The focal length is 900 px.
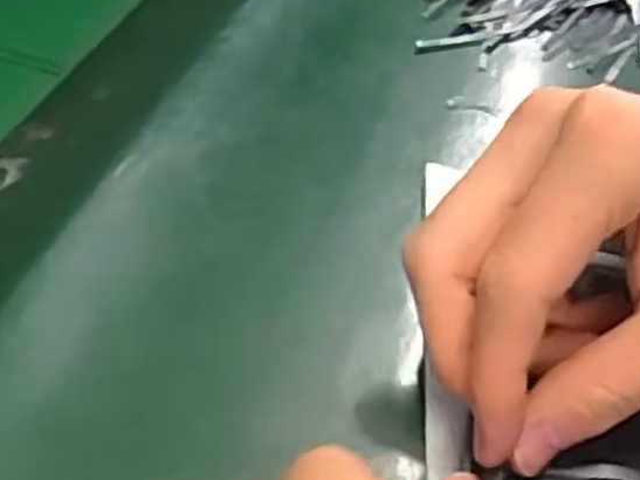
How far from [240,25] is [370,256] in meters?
0.12

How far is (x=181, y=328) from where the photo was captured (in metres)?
0.27

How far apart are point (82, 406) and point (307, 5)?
0.20 metres

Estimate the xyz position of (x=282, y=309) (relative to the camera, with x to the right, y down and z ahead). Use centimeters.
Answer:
(-1.1, 2.1, 28.1)

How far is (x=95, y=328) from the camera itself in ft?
0.87

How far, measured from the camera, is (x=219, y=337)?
0.27 meters

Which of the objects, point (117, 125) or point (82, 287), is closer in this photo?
point (82, 287)

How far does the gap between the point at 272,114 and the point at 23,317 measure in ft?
0.39

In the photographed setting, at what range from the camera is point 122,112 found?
0.33 m

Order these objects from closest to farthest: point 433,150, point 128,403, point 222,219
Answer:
point 128,403 → point 222,219 → point 433,150

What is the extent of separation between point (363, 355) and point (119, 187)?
0.10 metres

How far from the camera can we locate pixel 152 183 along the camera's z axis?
305 mm

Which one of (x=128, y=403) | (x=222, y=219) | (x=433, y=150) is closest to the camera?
(x=128, y=403)

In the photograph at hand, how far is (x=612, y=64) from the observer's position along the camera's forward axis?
1.261ft

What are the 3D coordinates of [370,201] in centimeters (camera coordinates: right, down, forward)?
(1.8, -1.4, 31.5)

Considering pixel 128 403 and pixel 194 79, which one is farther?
pixel 194 79

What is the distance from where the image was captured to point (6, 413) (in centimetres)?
24.2

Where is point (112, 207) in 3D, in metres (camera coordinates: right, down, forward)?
(-0.066, -0.011, 0.296)

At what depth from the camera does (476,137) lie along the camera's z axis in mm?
342

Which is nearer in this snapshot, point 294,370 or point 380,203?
point 294,370

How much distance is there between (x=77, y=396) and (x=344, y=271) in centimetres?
9.0

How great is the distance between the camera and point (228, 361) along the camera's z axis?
10.54 inches

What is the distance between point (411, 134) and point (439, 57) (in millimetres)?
53
